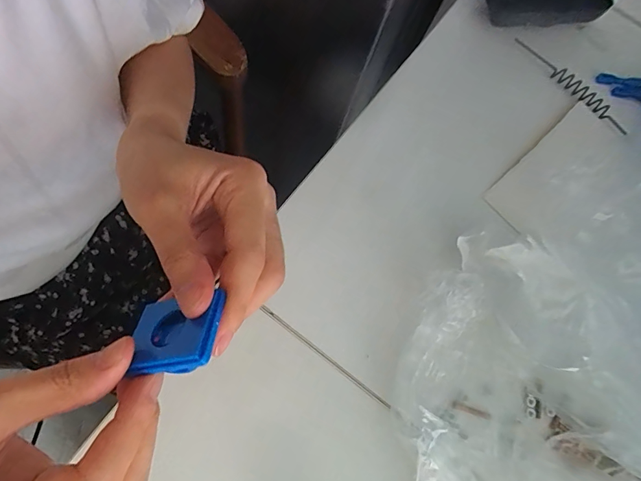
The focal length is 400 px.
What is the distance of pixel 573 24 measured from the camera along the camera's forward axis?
37.3cm

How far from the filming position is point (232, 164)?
0.627 feet

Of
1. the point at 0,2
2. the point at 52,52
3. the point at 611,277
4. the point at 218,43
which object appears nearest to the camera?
the point at 0,2

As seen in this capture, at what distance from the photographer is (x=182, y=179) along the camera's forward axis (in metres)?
0.186

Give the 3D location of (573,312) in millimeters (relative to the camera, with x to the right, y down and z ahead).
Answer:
(180, 52, 303)

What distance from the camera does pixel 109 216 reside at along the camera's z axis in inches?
15.32

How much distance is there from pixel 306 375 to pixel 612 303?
0.731ft

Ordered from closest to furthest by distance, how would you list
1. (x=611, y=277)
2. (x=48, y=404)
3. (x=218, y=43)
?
(x=48, y=404) < (x=611, y=277) < (x=218, y=43)

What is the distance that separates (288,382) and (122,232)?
0.247 meters

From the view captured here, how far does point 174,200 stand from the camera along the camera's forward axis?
179 millimetres

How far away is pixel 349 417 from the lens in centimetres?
26.5

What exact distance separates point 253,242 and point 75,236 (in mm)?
222

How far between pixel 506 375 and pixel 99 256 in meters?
0.372

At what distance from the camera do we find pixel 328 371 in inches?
10.73

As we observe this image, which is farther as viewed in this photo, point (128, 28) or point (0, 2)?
point (128, 28)

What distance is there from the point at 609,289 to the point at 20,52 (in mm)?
406

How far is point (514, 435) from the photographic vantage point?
27.8 cm

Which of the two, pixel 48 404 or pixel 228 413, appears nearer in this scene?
pixel 48 404

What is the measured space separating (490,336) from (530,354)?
0.027 metres

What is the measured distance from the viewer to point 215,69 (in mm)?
482

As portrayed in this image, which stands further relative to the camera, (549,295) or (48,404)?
(549,295)

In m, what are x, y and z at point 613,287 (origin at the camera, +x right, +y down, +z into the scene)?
(0.208, 0.034, 0.307)

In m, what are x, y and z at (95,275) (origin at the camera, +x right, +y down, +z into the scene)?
(-0.230, 0.036, 0.389)
